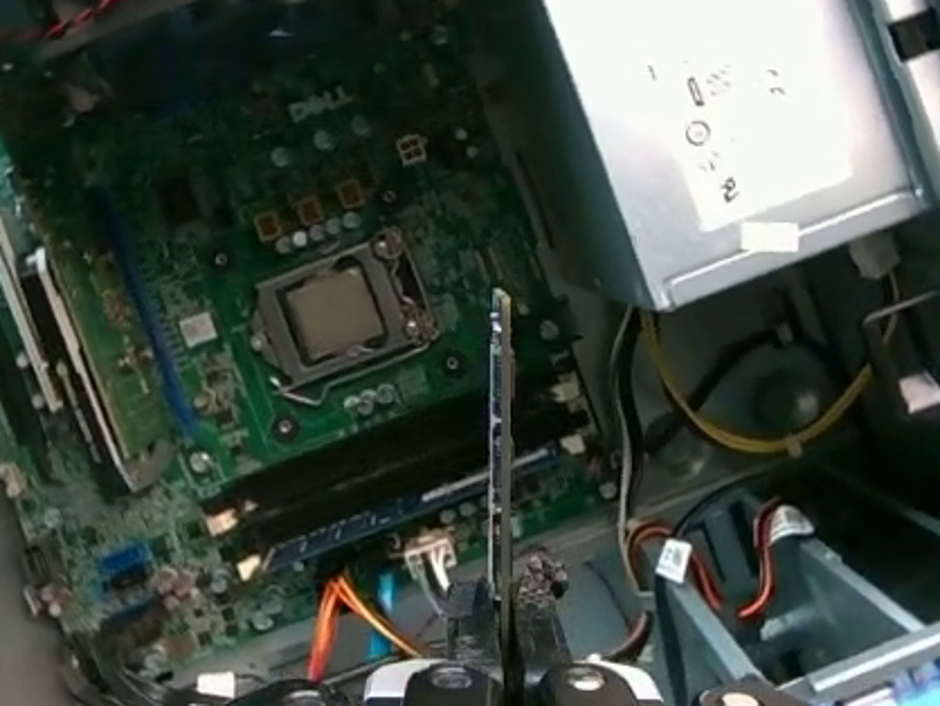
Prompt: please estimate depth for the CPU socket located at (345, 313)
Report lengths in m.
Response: Somewhere near 0.369 m.

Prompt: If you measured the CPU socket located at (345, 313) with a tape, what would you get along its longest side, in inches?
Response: It measures roughly 2.8 in.

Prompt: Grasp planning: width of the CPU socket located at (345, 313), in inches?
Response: 1.9 in, roughly.

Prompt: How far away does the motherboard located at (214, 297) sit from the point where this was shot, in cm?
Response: Looks like 37.3 cm.

